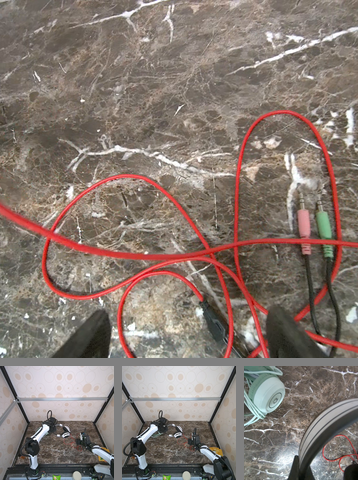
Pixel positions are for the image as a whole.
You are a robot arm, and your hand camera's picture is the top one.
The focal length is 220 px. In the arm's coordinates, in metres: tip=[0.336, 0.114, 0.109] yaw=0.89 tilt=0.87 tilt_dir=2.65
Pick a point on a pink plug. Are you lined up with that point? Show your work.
Pink plug: pixel (303, 226)
Spot straight below the gripper: (211, 304)
Gap right in the picture ≈ 0.081 m
Gap up in the picture ≈ 0.056 m
Picture right, in the arm's axes = (cos(yaw), sin(yaw)) = (cos(0.89), sin(0.89)) = (0.629, 0.777)
Picture up, in the arm's axes = (-sin(yaw), cos(yaw)) = (-0.777, 0.629)
Move = gap right × picture right + gap up × picture up = 0.081 × (0.629, 0.777) + 0.056 × (-0.777, 0.629) = (0.007, 0.098) m
Goal = tip + move = (0.336, 0.114) + (0.007, 0.098) = (0.343, 0.212) m
Distance to move = √(0.007² + 0.098²) = 0.098 m
Lined up (within 0.02 m)? 0.098 ≥ 0.02, so no
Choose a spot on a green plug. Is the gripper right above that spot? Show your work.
Green plug: pixel (323, 226)
Spot straight below the gripper: (211, 304)
Gap right in the picture ≈ 0.095 m
Gap up in the picture ≈ 0.055 m
Picture right, in the arm's axes = (cos(yaw), sin(yaw)) = (cos(0.89), sin(0.89)) = (0.629, 0.777)
Picture up, in the arm's axes = (-sin(yaw), cos(yaw)) = (-0.777, 0.629)
Move = gap right × picture right + gap up × picture up = 0.095 × (0.629, 0.777) + 0.055 × (-0.777, 0.629) = (0.017, 0.108) m
Goal = tip + move = (0.336, 0.114) + (0.017, 0.108) = (0.353, 0.222) m
Distance to move = √(0.017² + 0.108²) = 0.109 m
Lined up (within 0.02 m)? 0.109 ≥ 0.02, so no
